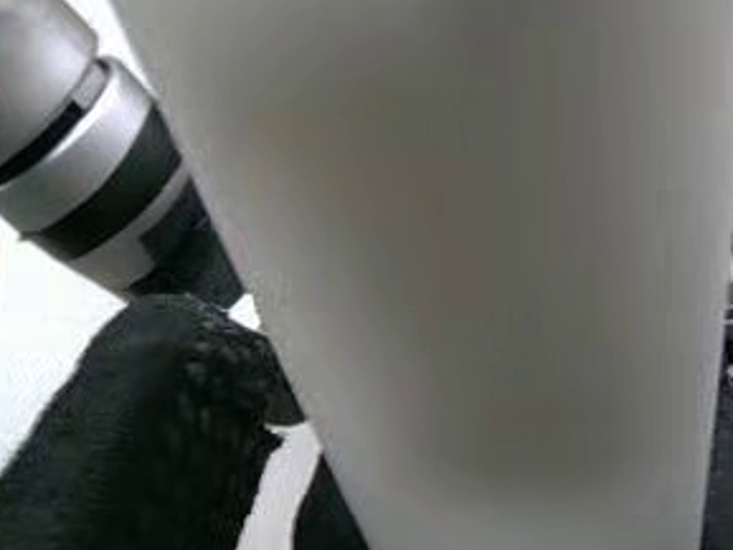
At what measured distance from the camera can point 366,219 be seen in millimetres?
61

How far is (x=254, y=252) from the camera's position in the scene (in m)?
0.067

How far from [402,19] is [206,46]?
0.047 feet

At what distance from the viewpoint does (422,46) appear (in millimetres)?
68

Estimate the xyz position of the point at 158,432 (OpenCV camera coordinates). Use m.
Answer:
(-0.015, 0.012, 0.079)

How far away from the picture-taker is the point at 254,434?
89 mm

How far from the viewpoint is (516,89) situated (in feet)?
0.232

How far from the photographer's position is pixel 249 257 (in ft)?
0.224

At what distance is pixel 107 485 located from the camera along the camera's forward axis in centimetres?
7.2

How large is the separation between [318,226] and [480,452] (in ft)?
0.060

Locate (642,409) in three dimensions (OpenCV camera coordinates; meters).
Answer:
(0.019, 0.009, 0.067)

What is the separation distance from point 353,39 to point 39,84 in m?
0.252

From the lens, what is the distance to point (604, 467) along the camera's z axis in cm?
6.8

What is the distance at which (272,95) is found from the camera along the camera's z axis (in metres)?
0.058

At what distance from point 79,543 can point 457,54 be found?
4.0 cm

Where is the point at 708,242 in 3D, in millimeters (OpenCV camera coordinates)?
(23, -2, 65)

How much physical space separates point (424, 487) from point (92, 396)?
28 millimetres
